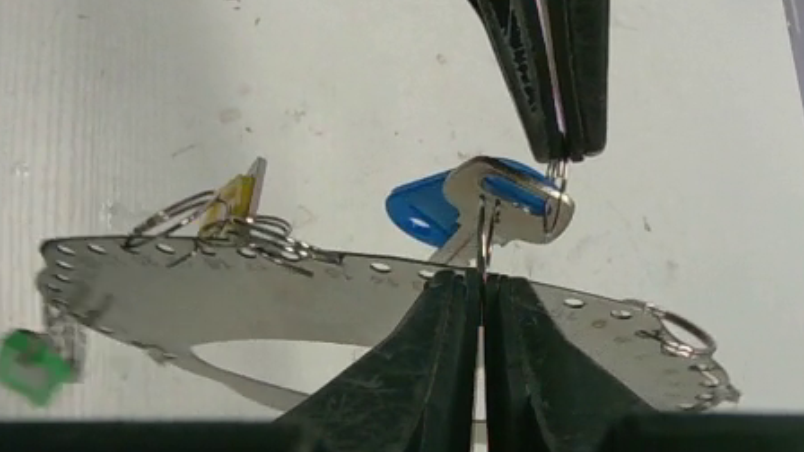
Measured against the green tag at x=33, y=370, the blue tag at x=419, y=208 falls to the right in the image.
Pushing the blue tag at x=419, y=208 to the green tag at x=33, y=370 moves it, in depth from the camera, farther
The vertical direction in the picture that takes the blue tag at x=419, y=208 to the green tag at x=33, y=370 is down.
